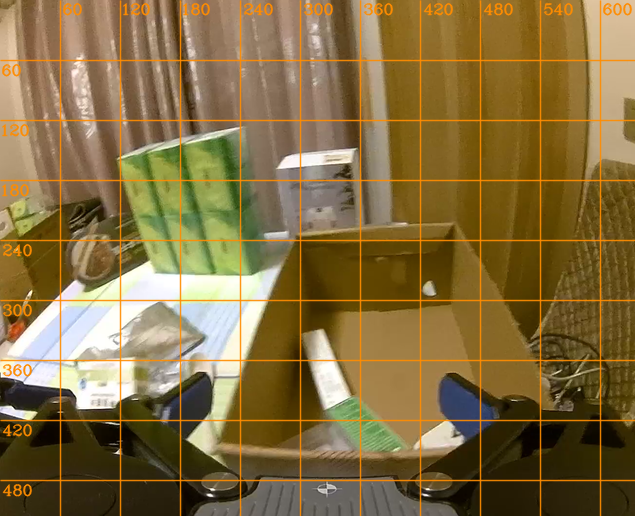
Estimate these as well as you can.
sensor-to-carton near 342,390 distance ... 339 millimetres.
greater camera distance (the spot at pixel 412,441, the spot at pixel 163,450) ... The spot at pixel 412,441.
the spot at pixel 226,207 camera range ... 613 millimetres.
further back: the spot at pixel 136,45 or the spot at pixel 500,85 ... The spot at pixel 136,45.
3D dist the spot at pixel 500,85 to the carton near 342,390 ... 699 millimetres.
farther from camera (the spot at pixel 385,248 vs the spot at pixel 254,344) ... The spot at pixel 385,248.
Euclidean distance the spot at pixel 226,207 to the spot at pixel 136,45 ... 1312 millimetres.
